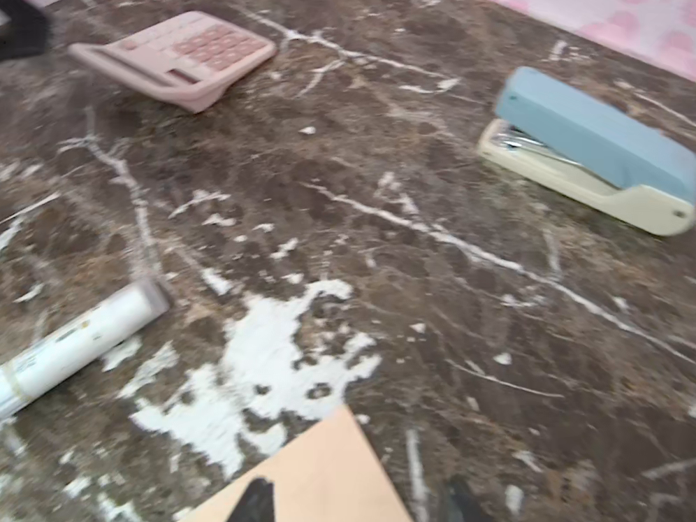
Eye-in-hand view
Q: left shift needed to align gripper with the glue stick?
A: Yep
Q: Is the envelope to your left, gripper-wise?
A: Yep
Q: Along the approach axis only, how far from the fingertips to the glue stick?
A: Approximately 5.5 inches.
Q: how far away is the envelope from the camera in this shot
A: About 9.1 inches.
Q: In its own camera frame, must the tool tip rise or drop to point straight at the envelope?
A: I'd say down.
